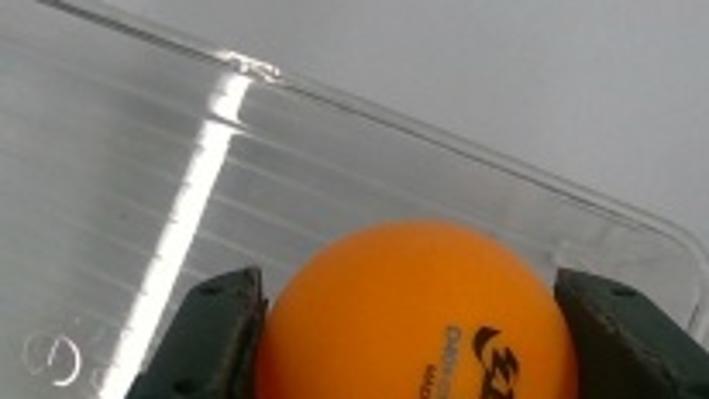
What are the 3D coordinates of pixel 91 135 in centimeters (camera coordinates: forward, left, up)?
(20.7, 7.2, 1.7)

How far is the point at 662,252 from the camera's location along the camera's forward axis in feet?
0.60

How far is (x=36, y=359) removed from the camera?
0.20 m

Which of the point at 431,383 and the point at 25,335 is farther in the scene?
the point at 25,335

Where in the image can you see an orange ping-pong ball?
[407, 380]

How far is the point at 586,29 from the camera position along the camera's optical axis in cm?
19.3

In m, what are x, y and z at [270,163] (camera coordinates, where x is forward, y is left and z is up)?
(0.199, 0.022, 0.009)

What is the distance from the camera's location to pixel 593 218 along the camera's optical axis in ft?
0.61

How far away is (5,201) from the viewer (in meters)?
0.21

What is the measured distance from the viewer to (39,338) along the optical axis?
8.03 inches

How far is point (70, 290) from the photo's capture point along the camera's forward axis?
0.669 feet

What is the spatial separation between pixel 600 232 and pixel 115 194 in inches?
5.04

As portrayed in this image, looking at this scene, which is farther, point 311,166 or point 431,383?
point 311,166

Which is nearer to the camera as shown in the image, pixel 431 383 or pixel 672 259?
pixel 431 383

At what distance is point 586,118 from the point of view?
7.49 inches

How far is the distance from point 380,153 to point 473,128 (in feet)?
0.08

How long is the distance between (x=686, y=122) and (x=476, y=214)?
55mm
